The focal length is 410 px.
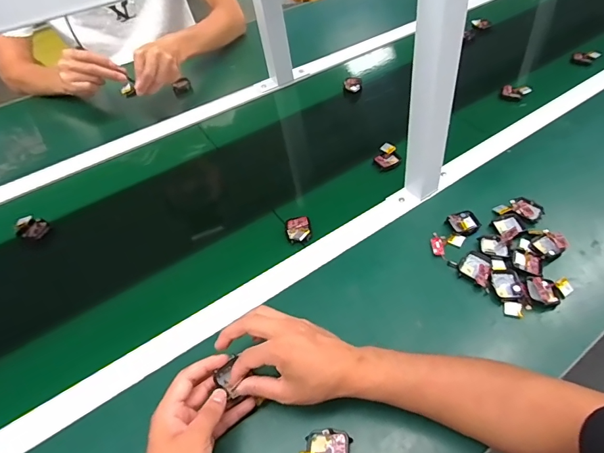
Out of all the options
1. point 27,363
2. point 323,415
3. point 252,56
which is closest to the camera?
point 323,415

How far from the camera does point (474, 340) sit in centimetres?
46.4

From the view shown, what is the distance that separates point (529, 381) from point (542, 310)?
14.5cm

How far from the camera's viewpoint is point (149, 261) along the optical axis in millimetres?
1291

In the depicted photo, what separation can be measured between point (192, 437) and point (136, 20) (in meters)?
0.948

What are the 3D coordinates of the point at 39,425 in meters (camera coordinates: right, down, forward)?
(-0.284, 0.220, 0.497)

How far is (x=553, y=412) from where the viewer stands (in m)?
0.339

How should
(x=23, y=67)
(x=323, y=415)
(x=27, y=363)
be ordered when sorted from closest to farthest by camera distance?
(x=323, y=415), (x=27, y=363), (x=23, y=67)

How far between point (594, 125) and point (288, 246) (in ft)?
1.835

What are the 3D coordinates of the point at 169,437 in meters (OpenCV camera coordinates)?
(-0.116, 0.190, 0.388)

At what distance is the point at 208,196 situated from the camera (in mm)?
1312

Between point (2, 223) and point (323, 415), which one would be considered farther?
point (2, 223)

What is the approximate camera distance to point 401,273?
1.760ft

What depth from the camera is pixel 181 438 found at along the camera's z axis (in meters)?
0.386

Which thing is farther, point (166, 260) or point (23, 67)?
point (166, 260)

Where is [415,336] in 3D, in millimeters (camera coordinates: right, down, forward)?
(142, 136, 488)

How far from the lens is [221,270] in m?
0.637

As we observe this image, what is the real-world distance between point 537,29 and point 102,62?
1.171m

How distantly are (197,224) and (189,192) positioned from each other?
0.318 feet

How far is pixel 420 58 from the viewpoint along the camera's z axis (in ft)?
1.526

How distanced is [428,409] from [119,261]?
1.097 m

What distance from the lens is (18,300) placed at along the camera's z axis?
1.240m

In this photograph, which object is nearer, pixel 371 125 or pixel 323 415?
pixel 323 415
